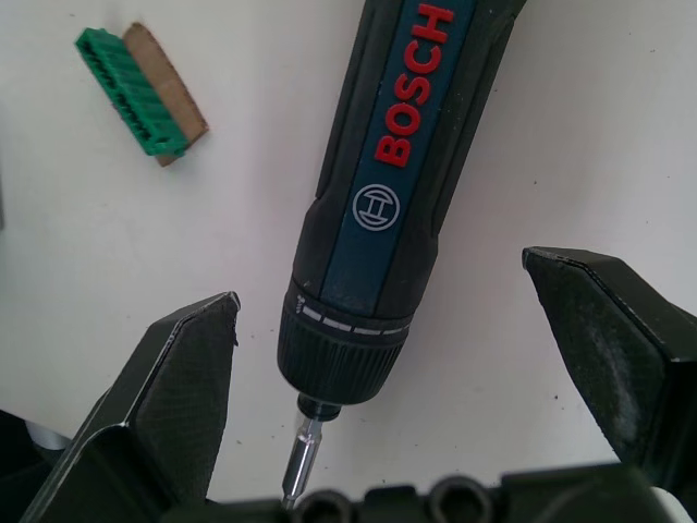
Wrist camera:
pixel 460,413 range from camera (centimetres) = 13.4
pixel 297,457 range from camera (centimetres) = 12.5
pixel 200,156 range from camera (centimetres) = 14.2
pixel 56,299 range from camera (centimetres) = 18.3
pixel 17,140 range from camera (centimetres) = 16.4
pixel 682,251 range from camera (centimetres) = 10.8
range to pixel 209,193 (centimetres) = 14.5
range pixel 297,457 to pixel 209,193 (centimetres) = 8.9
